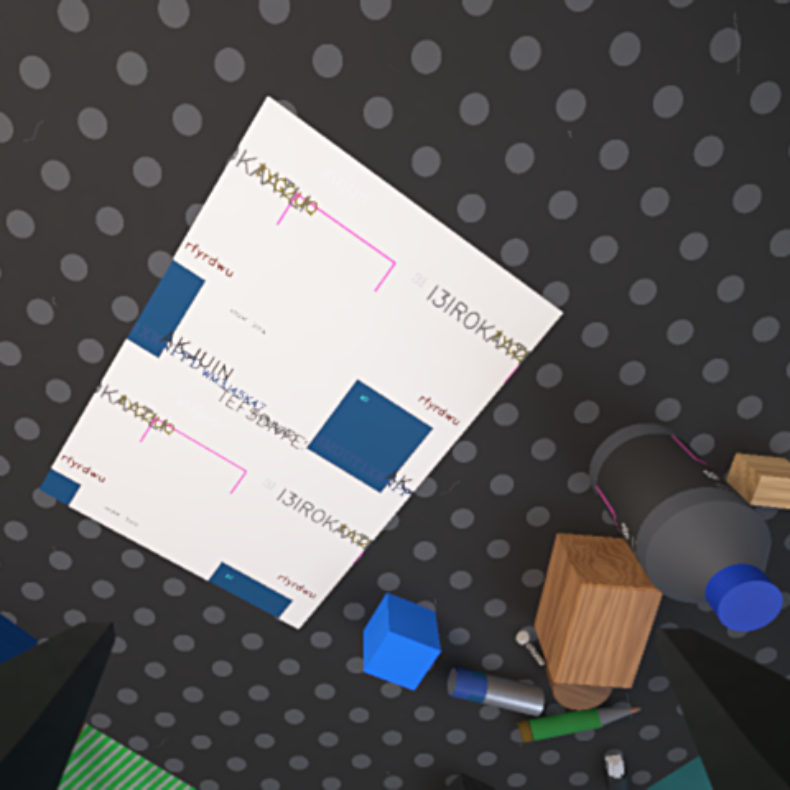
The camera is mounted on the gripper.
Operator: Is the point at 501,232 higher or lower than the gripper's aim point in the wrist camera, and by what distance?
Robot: Up 17 mm
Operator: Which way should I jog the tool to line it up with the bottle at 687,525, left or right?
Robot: Right
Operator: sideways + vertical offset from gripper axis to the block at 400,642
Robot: Right 16 mm and down 250 mm
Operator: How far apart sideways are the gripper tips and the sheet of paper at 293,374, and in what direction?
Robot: Left 55 mm
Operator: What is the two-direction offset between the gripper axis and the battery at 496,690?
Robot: Right 90 mm and down 316 mm
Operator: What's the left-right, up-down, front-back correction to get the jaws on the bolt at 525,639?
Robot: Right 110 mm, down 275 mm and forward 300 mm
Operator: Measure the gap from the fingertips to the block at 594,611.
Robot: 356 mm
